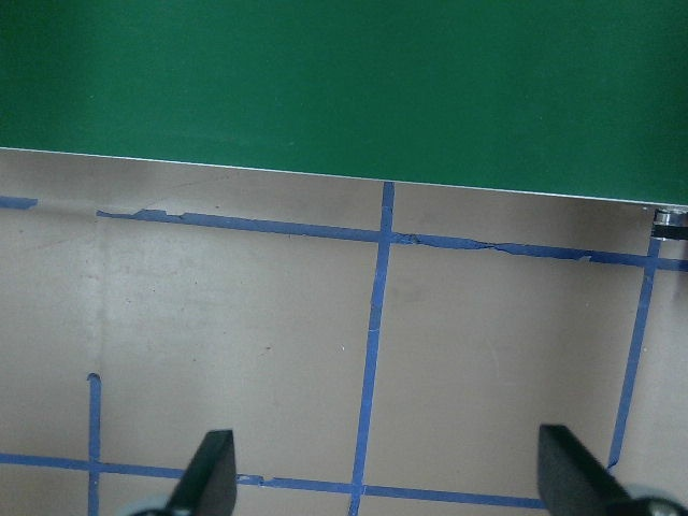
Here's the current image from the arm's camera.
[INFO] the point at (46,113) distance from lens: 14 in
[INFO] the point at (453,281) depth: 17 in
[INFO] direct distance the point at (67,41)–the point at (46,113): 2 in
